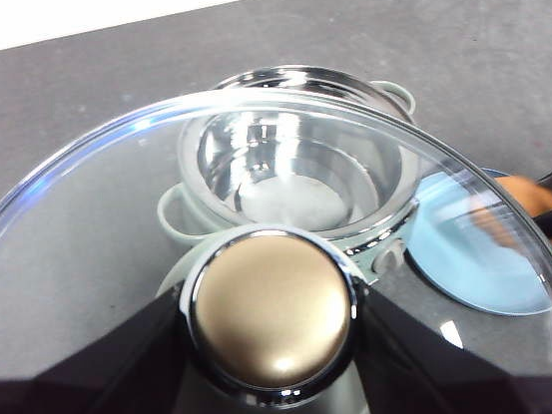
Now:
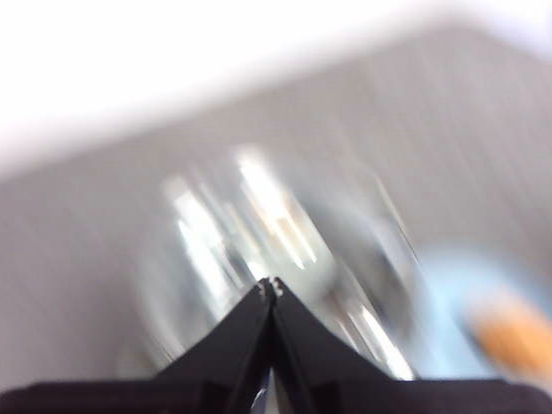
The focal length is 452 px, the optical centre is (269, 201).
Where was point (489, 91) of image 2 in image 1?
[537, 29]
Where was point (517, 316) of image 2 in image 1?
hidden
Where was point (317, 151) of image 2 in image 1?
[356, 67]
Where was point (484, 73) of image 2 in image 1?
[536, 11]
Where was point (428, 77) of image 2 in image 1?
[478, 9]
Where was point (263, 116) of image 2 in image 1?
[306, 29]
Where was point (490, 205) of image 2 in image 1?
[517, 133]
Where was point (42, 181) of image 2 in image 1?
[93, 66]
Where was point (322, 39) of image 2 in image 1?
out of view
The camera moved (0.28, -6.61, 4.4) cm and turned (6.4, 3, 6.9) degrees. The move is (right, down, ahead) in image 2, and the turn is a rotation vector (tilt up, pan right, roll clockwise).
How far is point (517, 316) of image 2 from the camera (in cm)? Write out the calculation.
Match in image 1: hidden, so can't triangulate
Depth ≈ 49.3 cm
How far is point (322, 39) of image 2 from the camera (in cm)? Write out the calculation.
Match in image 1: out of view, so can't triangulate
Depth ≈ 94.7 cm
